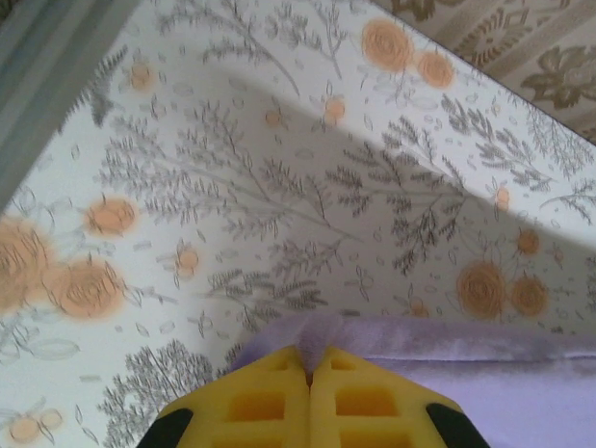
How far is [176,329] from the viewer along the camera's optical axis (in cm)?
19.8

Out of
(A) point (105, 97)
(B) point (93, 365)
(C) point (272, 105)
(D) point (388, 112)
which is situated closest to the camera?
(B) point (93, 365)

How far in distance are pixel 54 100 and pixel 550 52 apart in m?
0.327

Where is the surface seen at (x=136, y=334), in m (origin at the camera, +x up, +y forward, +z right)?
(-0.057, 0.193, -0.083)

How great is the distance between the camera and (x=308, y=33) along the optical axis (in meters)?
0.246

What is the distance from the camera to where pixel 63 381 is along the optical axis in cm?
18.1

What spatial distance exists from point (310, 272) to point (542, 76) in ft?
0.794

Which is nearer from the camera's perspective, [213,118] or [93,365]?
[93,365]

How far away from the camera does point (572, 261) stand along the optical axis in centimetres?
27.8

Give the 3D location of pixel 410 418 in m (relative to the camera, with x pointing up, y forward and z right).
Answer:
(-0.032, 0.060, 0.018)

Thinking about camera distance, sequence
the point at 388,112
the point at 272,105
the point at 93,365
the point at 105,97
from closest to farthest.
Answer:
1. the point at 93,365
2. the point at 105,97
3. the point at 272,105
4. the point at 388,112

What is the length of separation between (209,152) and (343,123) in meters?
0.088

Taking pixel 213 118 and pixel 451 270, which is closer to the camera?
pixel 213 118

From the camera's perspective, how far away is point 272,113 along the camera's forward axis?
231 millimetres

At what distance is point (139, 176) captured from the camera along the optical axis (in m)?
0.205

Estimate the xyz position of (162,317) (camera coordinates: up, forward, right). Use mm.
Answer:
(-49, 197, -72)

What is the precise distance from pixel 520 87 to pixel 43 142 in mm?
342

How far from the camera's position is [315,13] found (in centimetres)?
25.0

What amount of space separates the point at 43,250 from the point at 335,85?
194mm

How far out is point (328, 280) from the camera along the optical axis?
0.225 m

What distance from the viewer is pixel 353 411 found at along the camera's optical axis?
2.87 inches

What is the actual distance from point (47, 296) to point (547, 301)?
316mm
